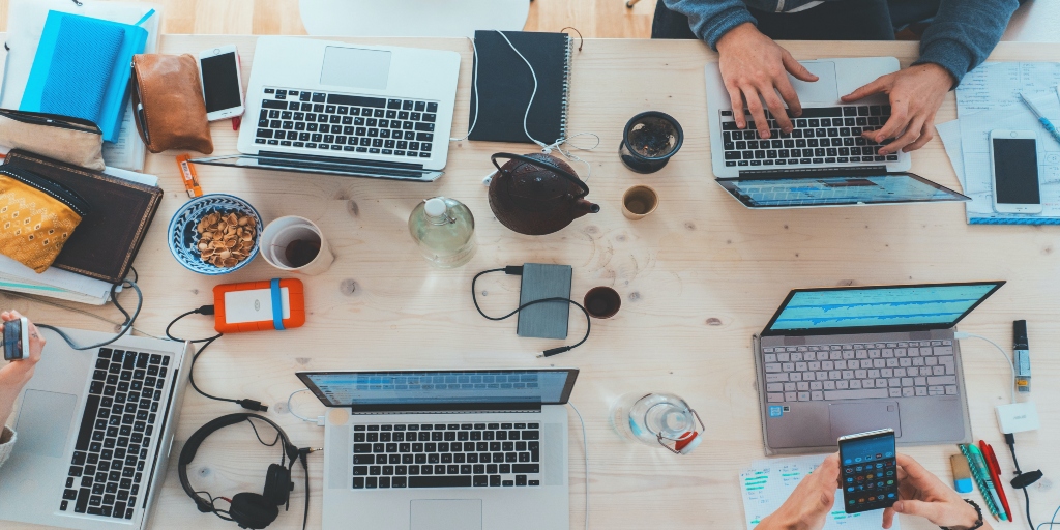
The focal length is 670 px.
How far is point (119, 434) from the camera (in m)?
0.87
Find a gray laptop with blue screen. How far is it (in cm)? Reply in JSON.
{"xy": [835, 188], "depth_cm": 91.1}
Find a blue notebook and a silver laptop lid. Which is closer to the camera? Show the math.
Blue notebook: pixel (84, 69), depth ≈ 94.2 cm
Silver laptop lid: pixel (441, 389), depth ≈ 84.9 cm
Depths: 84.9 < 94.2
Closer: silver laptop lid
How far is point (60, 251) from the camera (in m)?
0.90
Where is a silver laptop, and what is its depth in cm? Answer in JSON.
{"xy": [347, 109], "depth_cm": 94.3}
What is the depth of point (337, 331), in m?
0.94
